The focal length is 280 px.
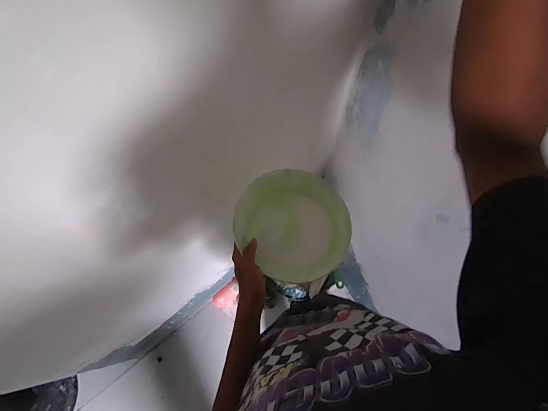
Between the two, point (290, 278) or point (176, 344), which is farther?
point (176, 344)

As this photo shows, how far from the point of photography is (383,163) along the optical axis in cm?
67.3

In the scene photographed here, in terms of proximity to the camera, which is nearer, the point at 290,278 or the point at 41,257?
the point at 290,278

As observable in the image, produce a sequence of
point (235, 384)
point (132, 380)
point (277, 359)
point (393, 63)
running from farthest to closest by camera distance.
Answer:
point (132, 380) > point (393, 63) > point (235, 384) > point (277, 359)

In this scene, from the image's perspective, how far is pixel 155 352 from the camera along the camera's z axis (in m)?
1.418

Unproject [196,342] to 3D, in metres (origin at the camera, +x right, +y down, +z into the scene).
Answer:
(-0.404, 0.720, 1.478)

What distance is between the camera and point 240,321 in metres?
0.466

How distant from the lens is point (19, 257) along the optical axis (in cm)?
82.8

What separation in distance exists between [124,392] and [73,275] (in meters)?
0.832

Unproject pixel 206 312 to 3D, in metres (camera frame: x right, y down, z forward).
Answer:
(-0.358, 0.574, 1.508)

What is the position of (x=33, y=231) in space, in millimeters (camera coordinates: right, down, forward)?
(-728, 79, 854)

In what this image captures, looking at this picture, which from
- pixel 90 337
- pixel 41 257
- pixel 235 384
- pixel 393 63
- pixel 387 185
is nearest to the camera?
pixel 235 384

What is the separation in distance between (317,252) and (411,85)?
341 mm

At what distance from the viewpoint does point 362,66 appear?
59.0 centimetres

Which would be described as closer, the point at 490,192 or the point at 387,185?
the point at 490,192

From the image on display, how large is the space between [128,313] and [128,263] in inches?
7.83

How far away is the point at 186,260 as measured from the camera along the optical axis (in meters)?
1.161

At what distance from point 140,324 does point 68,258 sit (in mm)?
393

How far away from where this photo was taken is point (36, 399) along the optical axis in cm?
134.8

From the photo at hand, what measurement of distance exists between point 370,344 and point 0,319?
1.036 m

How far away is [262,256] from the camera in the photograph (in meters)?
0.519

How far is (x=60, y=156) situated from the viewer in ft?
2.908

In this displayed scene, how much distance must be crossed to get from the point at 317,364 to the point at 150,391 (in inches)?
58.80
